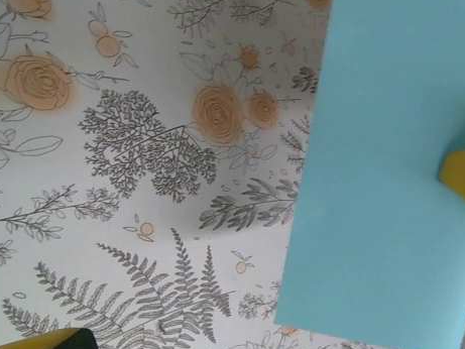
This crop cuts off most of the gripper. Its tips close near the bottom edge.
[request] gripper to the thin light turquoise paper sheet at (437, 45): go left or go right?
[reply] right
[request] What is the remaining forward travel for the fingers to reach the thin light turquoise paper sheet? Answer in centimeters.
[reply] about 11.0 cm
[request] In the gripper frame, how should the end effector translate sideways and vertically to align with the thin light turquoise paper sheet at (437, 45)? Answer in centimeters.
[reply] right by 6.5 cm; up by 5.8 cm
